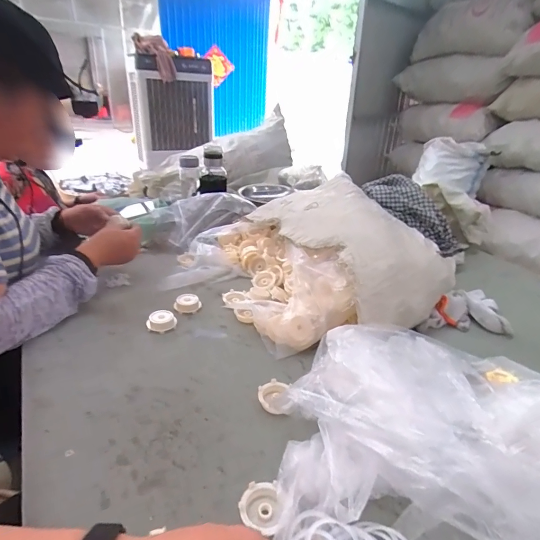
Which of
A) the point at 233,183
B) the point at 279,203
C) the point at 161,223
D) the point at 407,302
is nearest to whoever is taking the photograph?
the point at 407,302

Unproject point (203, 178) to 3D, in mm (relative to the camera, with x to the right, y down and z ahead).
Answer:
(-230, -317, 1286)

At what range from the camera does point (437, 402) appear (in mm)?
392

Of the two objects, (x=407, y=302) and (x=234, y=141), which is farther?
(x=234, y=141)

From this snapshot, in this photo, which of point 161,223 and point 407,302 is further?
point 161,223

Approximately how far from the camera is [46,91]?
2.420ft

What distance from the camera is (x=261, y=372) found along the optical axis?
60.8cm

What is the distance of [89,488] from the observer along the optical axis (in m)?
0.42

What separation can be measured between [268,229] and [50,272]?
0.49m

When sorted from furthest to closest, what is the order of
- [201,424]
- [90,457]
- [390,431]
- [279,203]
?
[279,203] → [201,424] → [90,457] → [390,431]

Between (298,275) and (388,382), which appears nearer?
(388,382)

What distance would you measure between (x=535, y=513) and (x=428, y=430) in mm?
99

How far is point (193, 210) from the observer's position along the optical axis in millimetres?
1088

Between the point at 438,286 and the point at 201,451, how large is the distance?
524 mm

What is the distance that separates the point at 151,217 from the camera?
1125 millimetres

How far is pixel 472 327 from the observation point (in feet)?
2.50

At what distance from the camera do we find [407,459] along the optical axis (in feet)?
1.11

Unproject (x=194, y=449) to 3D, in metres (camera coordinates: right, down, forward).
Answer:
(-0.097, 0.231, 0.476)

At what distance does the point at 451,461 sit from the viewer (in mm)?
327

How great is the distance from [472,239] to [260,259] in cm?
66.3

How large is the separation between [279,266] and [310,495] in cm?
53.0

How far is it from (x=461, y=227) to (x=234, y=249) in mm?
663

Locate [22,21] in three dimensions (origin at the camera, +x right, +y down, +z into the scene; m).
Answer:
(-0.405, -0.407, 0.605)
